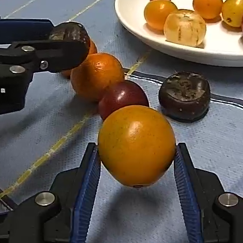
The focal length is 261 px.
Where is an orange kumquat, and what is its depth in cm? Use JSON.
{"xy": [137, 145], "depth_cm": 10.2}
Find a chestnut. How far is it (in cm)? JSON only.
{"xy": [70, 33], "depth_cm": 17.5}
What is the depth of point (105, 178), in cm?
17.4
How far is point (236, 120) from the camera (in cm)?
19.1
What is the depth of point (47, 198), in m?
0.074
